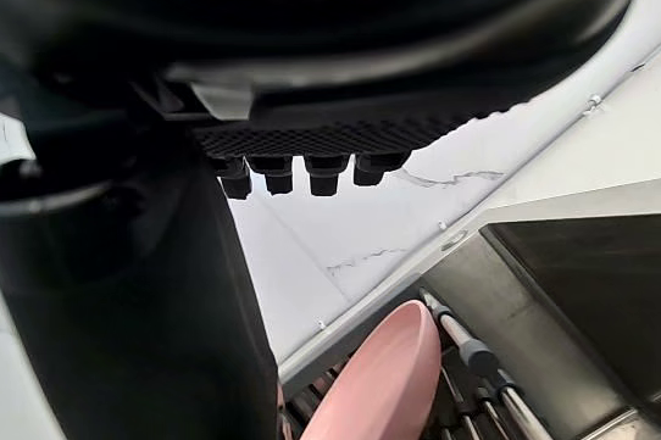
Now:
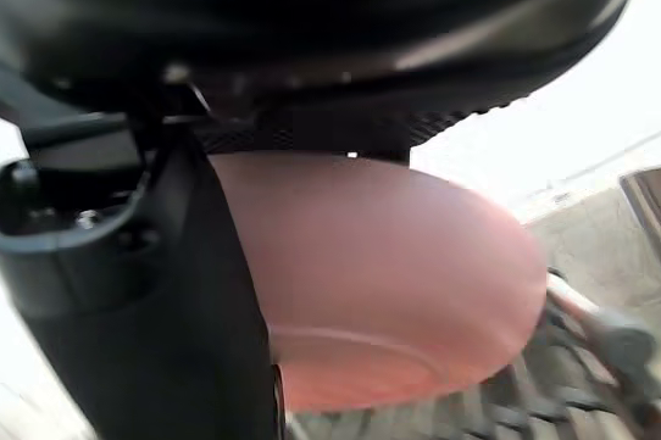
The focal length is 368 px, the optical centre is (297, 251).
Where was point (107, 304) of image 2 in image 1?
on the gripper
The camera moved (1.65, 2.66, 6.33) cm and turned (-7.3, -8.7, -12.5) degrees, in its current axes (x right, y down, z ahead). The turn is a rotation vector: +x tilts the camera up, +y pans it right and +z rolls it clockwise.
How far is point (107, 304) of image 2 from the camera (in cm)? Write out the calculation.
Same point in image 1: it moves with the camera, so can't triangulate
Depth by eye ≈ 4.6 cm
